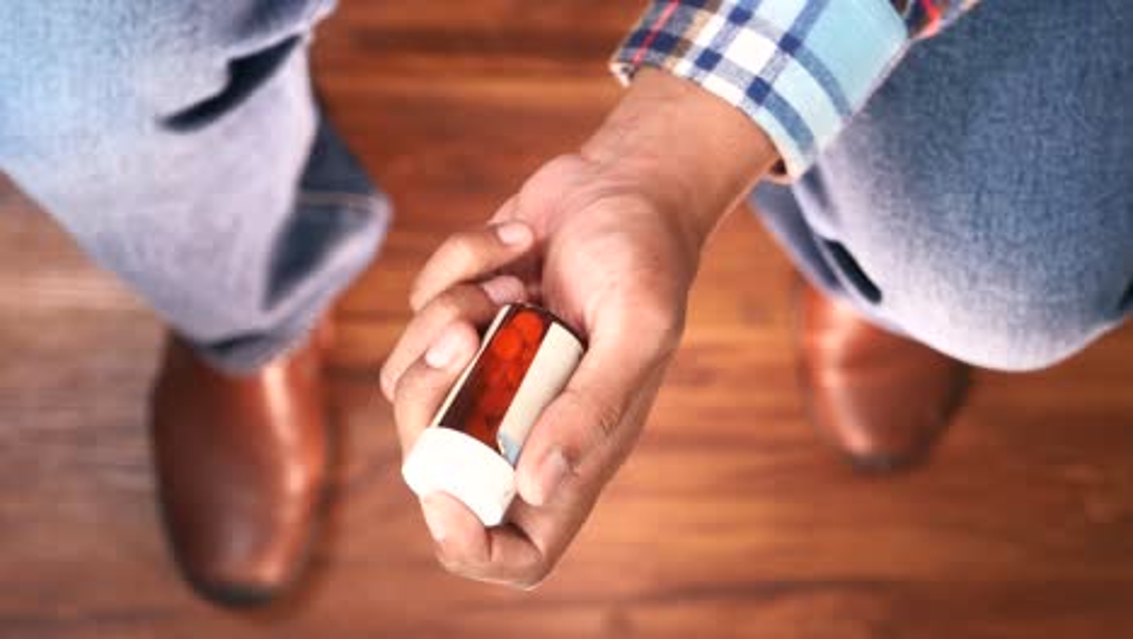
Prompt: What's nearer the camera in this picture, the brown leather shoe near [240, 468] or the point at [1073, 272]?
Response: the point at [1073, 272]

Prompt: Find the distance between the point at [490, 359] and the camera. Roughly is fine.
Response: 88 cm

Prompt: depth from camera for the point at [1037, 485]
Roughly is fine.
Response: 138 cm

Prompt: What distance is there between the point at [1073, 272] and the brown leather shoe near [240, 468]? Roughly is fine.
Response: 63 cm

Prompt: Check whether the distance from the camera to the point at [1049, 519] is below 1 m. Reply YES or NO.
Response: NO

